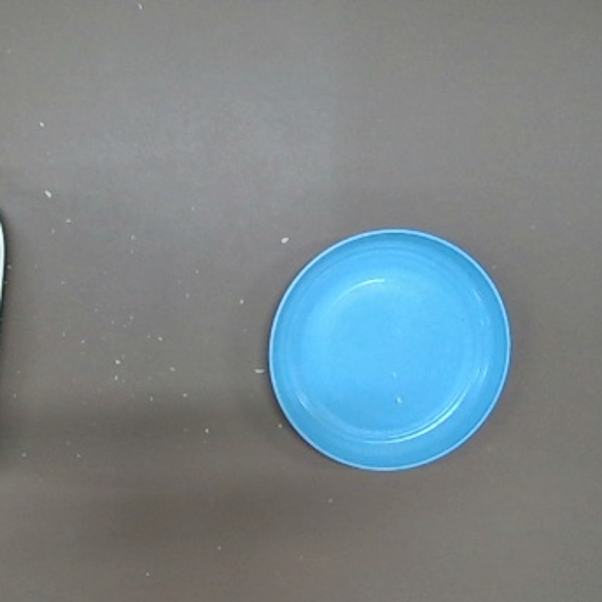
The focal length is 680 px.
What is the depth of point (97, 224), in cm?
55.7
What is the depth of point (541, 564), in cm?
61.0
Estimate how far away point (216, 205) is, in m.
0.557
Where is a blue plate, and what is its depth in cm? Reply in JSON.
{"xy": [392, 331], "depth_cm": 56.7}
